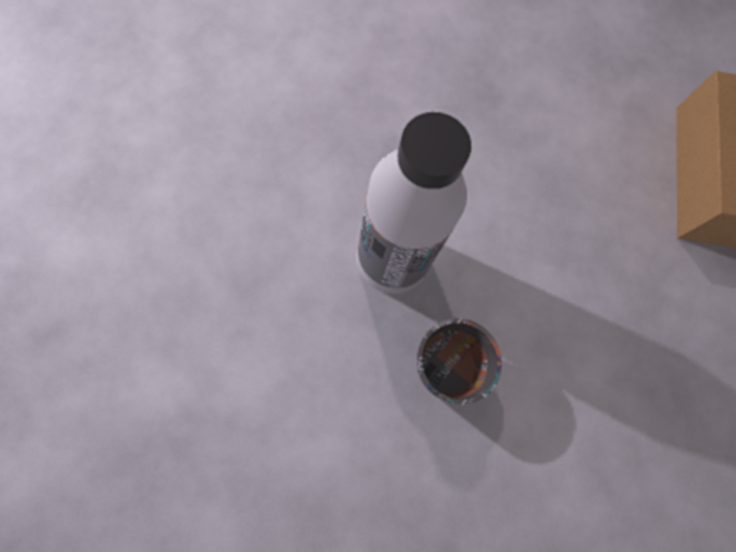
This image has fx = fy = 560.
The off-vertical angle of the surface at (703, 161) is 0°.
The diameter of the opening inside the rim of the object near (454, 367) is 4.5 centimetres.
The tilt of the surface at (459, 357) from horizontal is 0°.
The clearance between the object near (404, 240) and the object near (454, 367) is 3.2 centimetres.
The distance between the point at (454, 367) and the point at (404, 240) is 11.9 centimetres.
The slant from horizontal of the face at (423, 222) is 69°.
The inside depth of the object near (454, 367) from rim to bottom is 3.2 centimetres.
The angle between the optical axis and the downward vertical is 17°.
